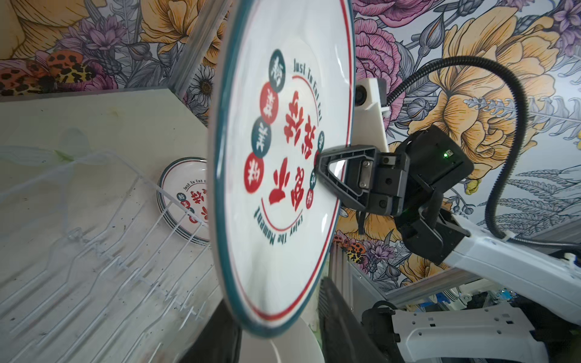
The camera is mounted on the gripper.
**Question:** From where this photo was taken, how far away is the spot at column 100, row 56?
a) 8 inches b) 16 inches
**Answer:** b

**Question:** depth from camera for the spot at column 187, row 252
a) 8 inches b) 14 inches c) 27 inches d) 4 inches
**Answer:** b

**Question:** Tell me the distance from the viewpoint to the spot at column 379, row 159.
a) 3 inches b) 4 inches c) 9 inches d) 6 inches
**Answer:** c

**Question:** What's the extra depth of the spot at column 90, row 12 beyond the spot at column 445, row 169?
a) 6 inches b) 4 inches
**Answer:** b

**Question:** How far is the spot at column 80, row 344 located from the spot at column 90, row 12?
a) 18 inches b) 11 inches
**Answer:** a

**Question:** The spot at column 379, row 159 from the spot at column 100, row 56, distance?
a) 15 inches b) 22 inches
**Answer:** b

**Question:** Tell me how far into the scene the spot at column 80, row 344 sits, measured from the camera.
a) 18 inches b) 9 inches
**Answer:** b

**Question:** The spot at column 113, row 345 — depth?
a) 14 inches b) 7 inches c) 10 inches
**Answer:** c

